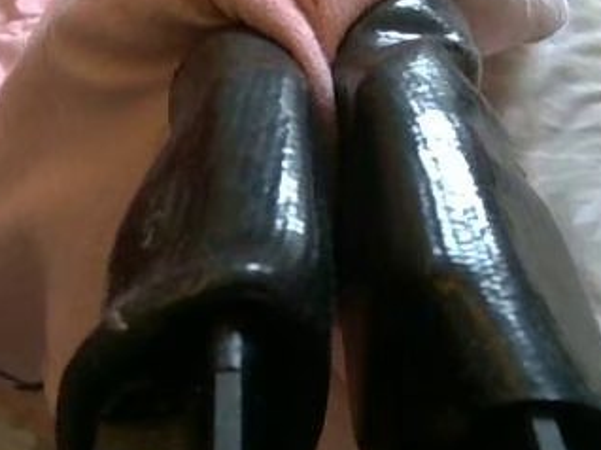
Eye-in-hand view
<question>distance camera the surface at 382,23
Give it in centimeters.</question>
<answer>Approximately 7.8 cm.</answer>
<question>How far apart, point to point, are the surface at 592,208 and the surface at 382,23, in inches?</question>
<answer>Approximately 15.6 in.</answer>
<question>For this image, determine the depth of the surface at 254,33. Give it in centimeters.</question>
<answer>Approximately 7.9 cm.</answer>
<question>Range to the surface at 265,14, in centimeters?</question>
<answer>Approximately 7.7 cm.</answer>
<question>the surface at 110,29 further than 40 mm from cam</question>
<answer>Yes.</answer>
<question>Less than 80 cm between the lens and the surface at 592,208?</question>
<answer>Yes.</answer>
